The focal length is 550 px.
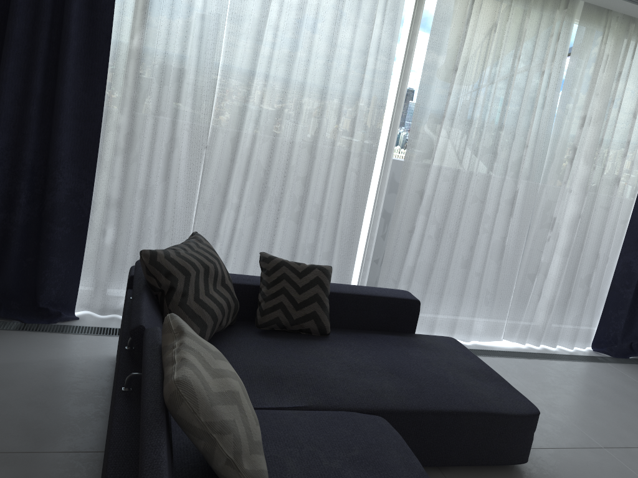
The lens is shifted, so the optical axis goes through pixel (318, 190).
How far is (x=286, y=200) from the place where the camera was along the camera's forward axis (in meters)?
3.58

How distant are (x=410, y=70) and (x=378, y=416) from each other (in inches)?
90.5

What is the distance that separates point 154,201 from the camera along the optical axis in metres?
3.34

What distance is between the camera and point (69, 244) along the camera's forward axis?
124 inches

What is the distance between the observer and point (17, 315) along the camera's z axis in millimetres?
3102

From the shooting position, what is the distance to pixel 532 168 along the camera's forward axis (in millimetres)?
3989

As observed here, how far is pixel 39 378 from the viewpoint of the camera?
256 cm

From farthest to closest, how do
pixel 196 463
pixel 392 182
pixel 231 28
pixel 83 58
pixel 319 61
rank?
pixel 392 182
pixel 319 61
pixel 231 28
pixel 83 58
pixel 196 463

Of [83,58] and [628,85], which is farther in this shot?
[628,85]

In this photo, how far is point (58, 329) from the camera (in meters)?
3.06

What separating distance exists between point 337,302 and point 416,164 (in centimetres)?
120

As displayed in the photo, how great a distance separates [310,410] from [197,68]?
2.02 m

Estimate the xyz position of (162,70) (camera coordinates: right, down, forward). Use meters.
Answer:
(-0.90, -0.69, 3.18)

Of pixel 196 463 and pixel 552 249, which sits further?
pixel 552 249

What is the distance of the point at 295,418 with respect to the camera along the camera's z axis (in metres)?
2.05

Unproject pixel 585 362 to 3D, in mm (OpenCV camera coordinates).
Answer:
(2020, 1307, 4164)

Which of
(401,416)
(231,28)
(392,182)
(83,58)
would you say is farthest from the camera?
(392,182)

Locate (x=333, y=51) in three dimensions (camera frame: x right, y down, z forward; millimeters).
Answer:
(91, -857, 3416)

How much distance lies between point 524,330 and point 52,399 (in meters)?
3.30

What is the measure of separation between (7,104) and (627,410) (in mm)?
4049

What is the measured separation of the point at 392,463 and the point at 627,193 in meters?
3.38

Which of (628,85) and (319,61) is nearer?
(319,61)

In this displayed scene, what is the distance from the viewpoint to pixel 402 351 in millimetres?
2847
